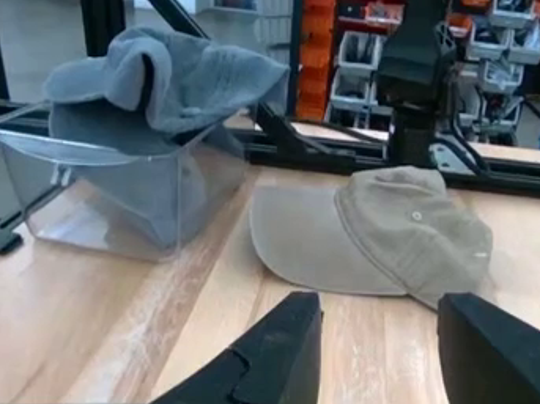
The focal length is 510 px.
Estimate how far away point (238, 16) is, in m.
4.801
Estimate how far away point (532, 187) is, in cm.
59.7
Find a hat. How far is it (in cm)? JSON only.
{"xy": [378, 238], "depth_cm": 40.4}
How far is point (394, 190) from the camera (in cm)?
43.9
